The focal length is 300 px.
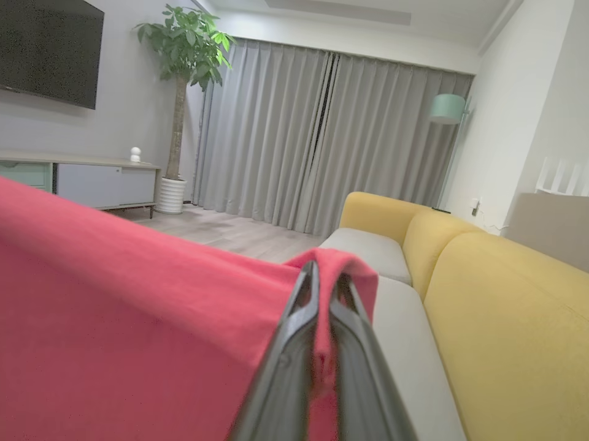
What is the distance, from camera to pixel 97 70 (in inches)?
95.59

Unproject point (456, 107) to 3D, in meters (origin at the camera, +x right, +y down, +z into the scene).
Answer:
(1.423, -1.000, 2.612)

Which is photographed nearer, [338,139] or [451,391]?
[451,391]

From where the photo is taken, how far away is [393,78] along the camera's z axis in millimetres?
3259

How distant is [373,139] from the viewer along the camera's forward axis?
11.039ft

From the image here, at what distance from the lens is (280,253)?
2599 mm

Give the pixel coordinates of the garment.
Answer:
(81,306)

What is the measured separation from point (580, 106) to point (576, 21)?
37.7cm

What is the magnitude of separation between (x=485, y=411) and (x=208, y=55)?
3322mm

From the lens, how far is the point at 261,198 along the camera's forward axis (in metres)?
3.79

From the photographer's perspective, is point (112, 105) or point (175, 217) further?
point (175, 217)

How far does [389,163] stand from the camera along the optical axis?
3.34m

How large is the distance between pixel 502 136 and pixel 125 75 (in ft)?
9.73

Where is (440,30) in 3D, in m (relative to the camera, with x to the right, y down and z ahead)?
(1.416, -1.842, 2.913)

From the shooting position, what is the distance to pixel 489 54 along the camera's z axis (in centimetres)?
266.3

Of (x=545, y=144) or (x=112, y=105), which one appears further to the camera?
(x=112, y=105)

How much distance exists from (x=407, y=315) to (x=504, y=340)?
17.55 inches

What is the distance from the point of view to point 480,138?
87.33 inches
